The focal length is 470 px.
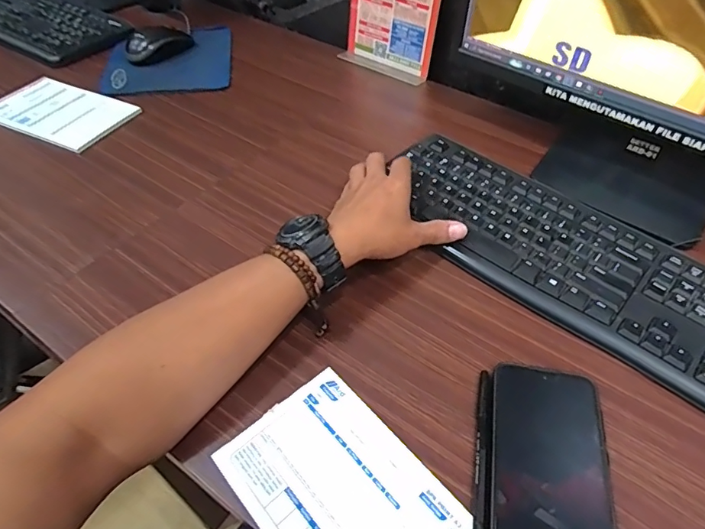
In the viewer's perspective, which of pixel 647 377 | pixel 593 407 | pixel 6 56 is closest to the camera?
pixel 593 407

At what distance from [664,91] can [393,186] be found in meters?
0.29

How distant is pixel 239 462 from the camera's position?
33.5cm

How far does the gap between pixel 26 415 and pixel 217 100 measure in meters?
0.48

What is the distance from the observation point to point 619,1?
440mm

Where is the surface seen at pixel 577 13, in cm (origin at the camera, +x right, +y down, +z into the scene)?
(23.2, -25.8, 46.7)

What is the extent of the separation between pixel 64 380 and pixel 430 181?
379 mm

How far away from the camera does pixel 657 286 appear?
0.41 m

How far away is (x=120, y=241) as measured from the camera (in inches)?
18.67

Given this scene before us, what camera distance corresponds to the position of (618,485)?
32.0 cm

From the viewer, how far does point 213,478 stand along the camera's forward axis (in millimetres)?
334

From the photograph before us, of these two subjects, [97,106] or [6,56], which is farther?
[6,56]

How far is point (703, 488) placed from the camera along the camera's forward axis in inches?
12.47

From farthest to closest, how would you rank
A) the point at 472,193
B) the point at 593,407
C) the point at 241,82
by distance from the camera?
1. the point at 241,82
2. the point at 472,193
3. the point at 593,407

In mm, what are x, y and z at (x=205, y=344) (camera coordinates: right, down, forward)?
(-103, 56, 335)

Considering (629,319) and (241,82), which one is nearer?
(629,319)

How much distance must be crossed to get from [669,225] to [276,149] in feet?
1.51

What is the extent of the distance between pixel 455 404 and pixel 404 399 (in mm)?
40

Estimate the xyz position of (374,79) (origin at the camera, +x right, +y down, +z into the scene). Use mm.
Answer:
(36, -289, 729)

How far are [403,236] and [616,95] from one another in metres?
0.29

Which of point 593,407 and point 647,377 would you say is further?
point 647,377

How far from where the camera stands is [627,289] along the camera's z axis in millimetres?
411

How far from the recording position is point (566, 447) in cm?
32.3
